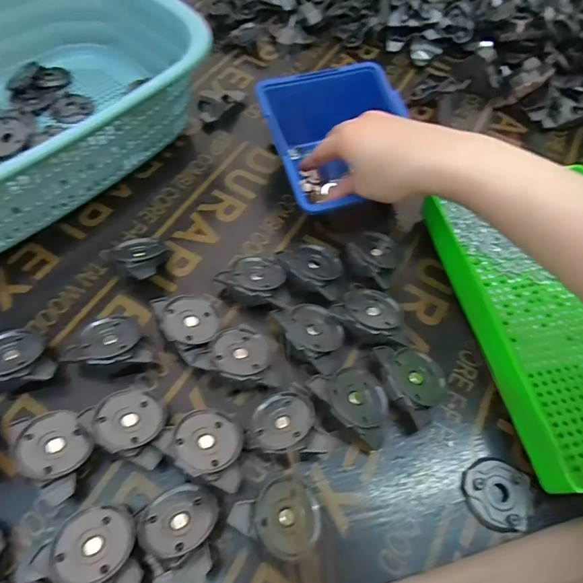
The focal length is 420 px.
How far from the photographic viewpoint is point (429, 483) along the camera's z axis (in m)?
0.275

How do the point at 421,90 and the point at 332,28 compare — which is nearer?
the point at 421,90

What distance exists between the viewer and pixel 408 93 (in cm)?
47.4

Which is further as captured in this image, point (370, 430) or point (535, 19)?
point (535, 19)

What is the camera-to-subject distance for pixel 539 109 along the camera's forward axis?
0.451m

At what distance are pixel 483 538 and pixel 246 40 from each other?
1.787 feet

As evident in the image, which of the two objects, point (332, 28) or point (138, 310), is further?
point (332, 28)

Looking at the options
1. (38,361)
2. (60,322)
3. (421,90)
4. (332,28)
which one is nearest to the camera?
(38,361)

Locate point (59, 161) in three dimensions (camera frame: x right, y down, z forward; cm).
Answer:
(-16.8, -9.4, 30.4)

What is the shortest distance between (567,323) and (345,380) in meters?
0.181

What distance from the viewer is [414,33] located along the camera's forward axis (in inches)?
20.13

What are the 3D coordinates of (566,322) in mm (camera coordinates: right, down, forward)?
(211, 23, 322)

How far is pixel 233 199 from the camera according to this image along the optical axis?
1.282ft

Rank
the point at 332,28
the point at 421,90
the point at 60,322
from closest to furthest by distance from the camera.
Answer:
the point at 60,322 → the point at 421,90 → the point at 332,28

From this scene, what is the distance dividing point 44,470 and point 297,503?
0.496 feet

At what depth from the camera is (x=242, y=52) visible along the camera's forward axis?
51.0 centimetres

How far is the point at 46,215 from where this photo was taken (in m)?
0.341

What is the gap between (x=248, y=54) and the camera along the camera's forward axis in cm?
51.3

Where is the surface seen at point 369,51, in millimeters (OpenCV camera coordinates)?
(97, -299, 524)

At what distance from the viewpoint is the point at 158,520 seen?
243 mm

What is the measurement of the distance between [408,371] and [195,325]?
0.155 metres

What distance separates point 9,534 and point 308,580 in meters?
0.178

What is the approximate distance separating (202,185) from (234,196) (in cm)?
3.5
